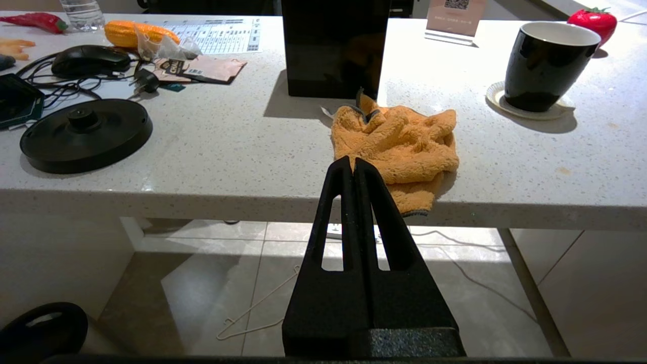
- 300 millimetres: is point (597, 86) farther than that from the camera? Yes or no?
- Yes.
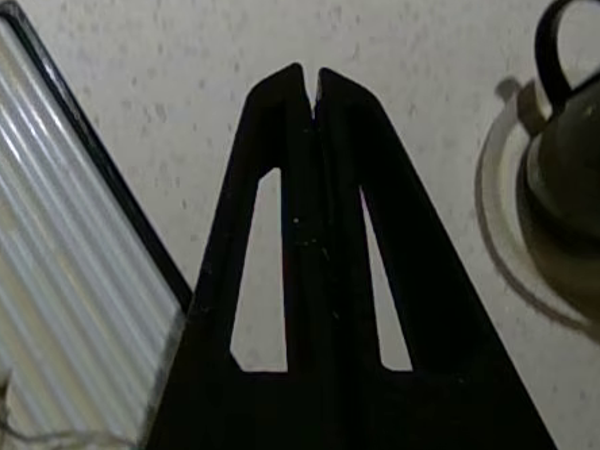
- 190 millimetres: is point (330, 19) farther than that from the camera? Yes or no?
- Yes.
